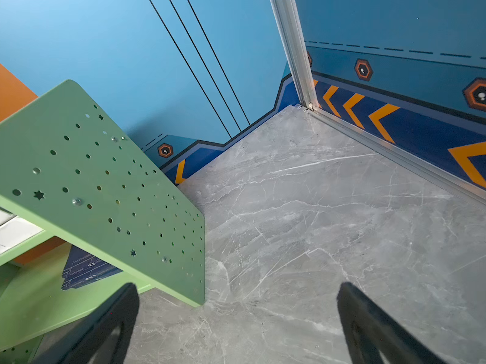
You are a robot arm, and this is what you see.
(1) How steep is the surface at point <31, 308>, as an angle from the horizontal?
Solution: 1 deg
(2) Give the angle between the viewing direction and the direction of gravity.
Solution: 49 deg
